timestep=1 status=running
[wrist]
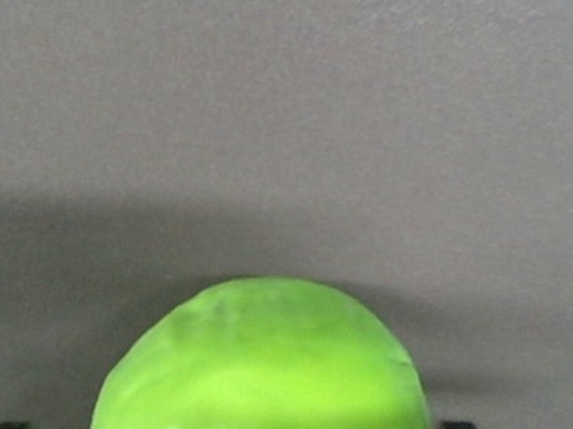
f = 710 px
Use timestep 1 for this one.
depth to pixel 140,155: 17.5 cm.
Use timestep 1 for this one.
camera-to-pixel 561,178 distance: 17.9 cm.
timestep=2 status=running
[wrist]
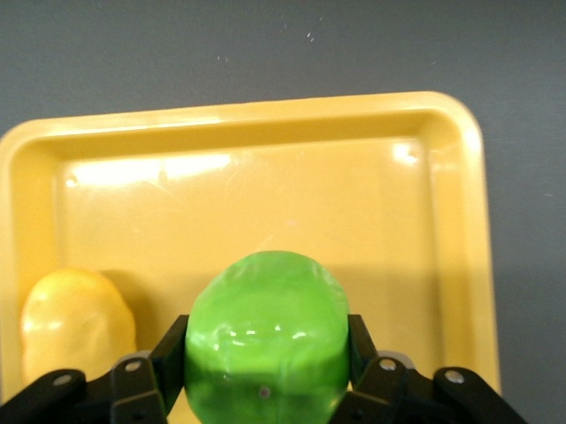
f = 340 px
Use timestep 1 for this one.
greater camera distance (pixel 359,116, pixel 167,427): Pixel 359,116.
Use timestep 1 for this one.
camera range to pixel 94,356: 18.4 cm.
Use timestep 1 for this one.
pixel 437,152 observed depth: 17.7 cm.
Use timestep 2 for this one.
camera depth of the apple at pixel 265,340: 12.4 cm.
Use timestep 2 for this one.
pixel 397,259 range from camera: 25.6 cm.
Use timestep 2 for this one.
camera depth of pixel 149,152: 25.7 cm.
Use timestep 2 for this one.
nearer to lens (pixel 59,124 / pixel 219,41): Pixel 59,124.
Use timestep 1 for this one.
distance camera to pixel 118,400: 13.2 cm.
